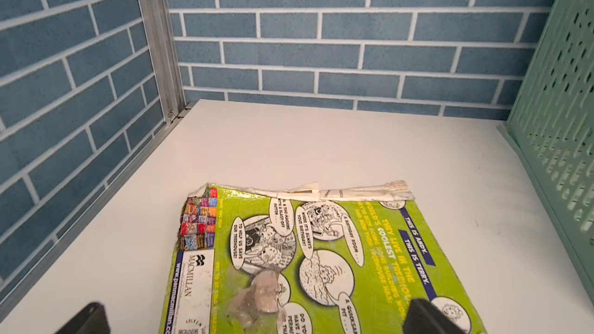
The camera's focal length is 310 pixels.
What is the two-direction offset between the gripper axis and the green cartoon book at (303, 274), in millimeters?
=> Right 32mm / down 89mm
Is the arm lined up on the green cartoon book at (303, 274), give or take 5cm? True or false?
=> False
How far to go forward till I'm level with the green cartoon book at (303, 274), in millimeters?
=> 85mm
